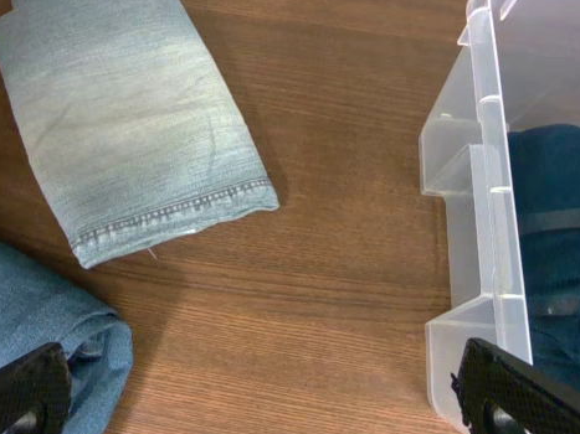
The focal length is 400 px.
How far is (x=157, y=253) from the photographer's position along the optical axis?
312 mm

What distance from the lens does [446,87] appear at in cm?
29.6

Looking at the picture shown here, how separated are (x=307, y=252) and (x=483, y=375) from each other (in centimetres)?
23.3

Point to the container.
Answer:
(478, 246)

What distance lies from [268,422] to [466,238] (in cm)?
19.9

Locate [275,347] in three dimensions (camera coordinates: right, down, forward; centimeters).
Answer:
(-1.1, 9.6, 29.4)

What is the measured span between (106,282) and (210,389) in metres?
0.114

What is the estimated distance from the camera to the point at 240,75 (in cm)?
36.9

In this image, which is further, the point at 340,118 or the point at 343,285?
the point at 340,118

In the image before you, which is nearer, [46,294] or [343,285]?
[46,294]

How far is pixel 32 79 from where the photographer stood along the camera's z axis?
29.4 cm

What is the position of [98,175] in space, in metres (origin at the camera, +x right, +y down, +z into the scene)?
(-0.137, -0.030, 0.280)

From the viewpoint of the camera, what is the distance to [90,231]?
0.864 feet

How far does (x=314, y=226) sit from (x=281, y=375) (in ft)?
0.380

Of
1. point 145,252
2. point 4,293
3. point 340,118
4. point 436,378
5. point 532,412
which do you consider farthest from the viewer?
point 340,118

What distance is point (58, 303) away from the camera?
24.1 centimetres

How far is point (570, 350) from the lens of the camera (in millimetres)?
246

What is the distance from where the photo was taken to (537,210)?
0.277 metres
